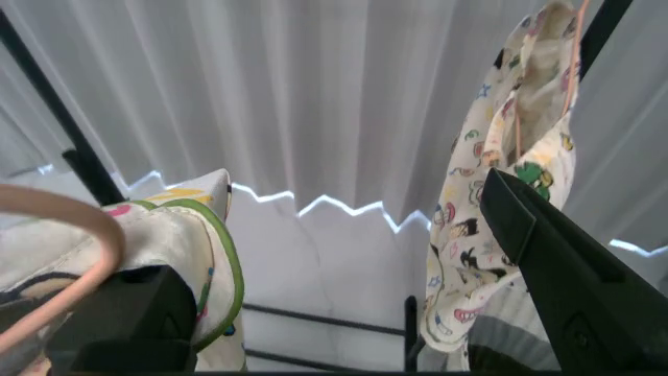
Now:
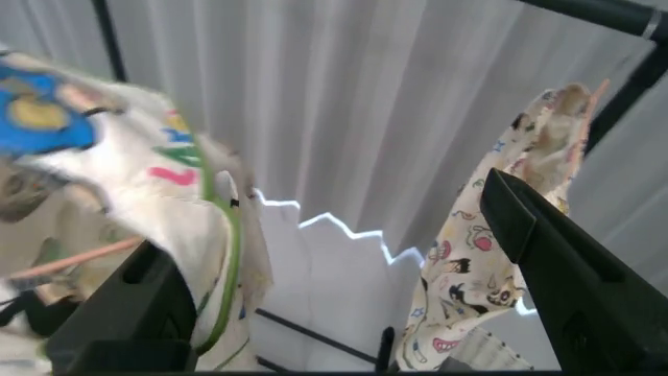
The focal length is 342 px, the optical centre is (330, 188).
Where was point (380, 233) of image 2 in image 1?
[380, 204]
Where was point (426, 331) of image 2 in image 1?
[446, 302]
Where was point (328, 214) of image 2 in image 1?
[324, 197]
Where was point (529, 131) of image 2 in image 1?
[514, 66]
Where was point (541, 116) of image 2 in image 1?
[524, 47]
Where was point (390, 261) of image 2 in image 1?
[397, 229]
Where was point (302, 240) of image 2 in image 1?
[303, 229]
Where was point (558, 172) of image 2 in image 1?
[555, 105]
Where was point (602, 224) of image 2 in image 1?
[601, 144]
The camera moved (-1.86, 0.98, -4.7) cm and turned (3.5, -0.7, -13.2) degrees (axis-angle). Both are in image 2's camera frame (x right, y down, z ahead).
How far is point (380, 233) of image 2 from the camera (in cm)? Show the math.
In image 1: (380, 204)
Lens distortion: small
With the camera's turn undone = (380, 204) rotated by (-3.5, 0.7, 13.2) degrees = (377, 236)
Disparity in x = 377 - 380 = -3 px, too small to triangulate
Estimated depth ≈ 150.9 cm
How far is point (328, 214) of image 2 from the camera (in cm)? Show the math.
In image 1: (324, 197)
Lens distortion: small
With the camera's turn undone = (324, 197) rotated by (-3.5, 0.7, 13.2) degrees = (324, 217)
Disparity in x = 324 - 328 = -4 px, too small to triangulate
Estimated depth ≈ 153.3 cm
